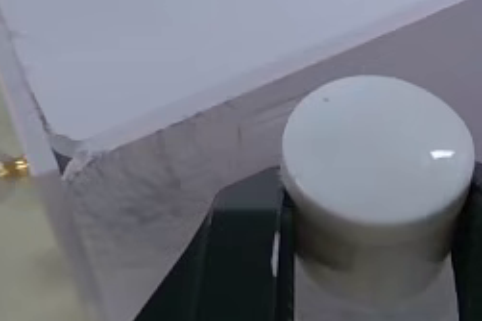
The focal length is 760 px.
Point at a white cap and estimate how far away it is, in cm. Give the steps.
Pixel: (375, 164)
Opposite edges: (280, 162), (472, 169)
Apparent size = sqrt((472 - 280)**2 + (169 - 162)**2) = 192 px
Real size ~ 2.3 cm
Depth = focal length * real size / apparent size = 760 * 2.3 / 192 = 9.1 cm
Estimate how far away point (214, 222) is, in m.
0.082
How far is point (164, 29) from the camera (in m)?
0.154
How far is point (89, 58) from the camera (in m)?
0.148
